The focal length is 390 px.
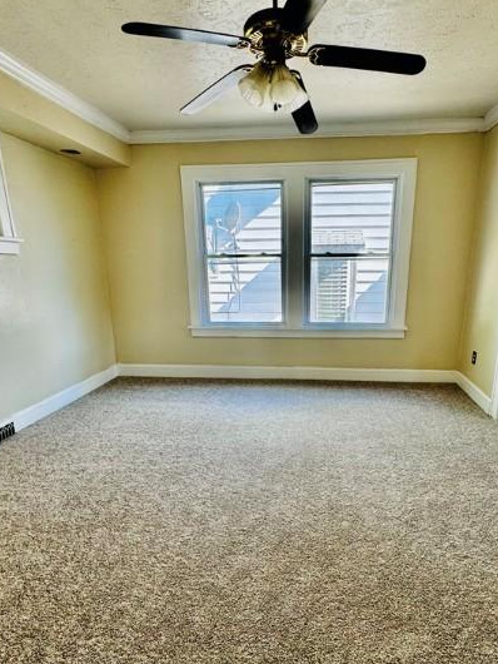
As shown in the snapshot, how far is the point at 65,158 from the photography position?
383 cm

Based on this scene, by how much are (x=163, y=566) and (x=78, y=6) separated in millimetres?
2675

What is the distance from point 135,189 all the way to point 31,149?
1.00 metres

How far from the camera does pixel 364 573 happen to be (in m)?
1.50

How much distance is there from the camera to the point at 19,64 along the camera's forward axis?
2737 millimetres

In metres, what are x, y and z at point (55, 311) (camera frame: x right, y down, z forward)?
(-1.69, -0.15, 3.67)

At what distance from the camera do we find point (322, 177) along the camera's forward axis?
3875 mm

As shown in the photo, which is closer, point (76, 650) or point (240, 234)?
point (76, 650)

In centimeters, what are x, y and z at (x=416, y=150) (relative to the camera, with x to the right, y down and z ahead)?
(158, -166, 368)

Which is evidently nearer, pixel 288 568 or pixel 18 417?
pixel 288 568

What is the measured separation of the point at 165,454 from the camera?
263 cm

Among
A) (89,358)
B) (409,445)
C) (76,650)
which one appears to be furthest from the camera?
(89,358)

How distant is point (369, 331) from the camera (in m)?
3.97

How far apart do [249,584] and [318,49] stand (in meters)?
2.21

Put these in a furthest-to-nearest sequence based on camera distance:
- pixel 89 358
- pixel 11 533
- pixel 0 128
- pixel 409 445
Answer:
pixel 89 358, pixel 0 128, pixel 409 445, pixel 11 533

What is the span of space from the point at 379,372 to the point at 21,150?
12.1ft

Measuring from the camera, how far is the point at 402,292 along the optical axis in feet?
12.7

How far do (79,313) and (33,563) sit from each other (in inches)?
104

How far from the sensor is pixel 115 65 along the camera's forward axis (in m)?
2.73

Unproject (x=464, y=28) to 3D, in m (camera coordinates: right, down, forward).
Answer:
(1.18, -1.62, 2.17)

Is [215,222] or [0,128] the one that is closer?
[0,128]

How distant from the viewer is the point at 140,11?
2.19 meters

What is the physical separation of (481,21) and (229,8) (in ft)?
4.28
